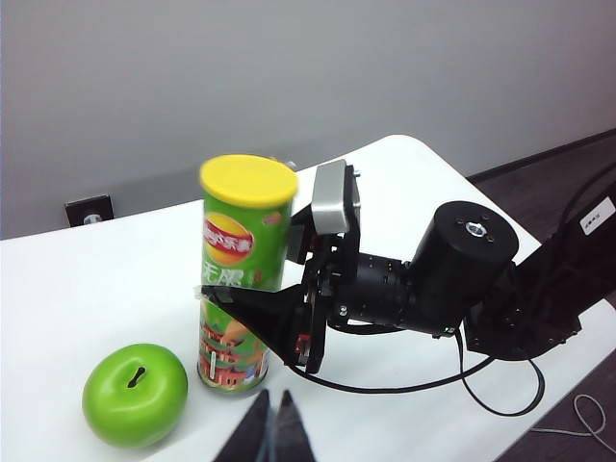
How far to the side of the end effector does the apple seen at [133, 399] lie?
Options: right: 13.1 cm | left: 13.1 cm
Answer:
left: 13.1 cm
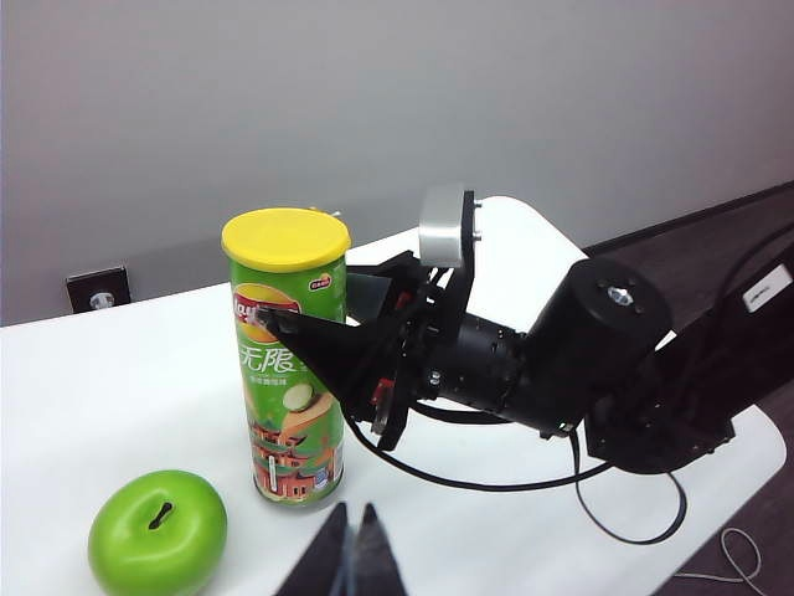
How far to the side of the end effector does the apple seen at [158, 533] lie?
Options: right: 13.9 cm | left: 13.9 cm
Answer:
left: 13.9 cm
